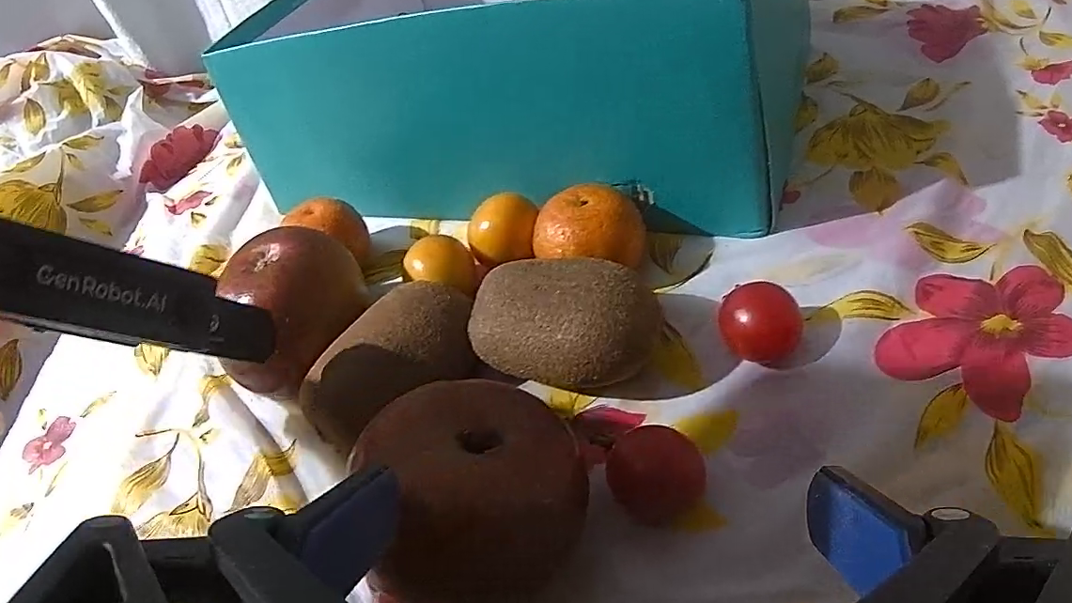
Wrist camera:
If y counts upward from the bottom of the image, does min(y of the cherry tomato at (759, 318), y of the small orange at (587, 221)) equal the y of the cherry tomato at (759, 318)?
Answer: Yes.
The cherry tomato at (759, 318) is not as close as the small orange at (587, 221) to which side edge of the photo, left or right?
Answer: Left.
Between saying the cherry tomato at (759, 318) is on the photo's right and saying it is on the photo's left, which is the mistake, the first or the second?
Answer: The second.
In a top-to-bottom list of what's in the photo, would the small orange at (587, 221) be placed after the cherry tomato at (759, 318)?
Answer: No.
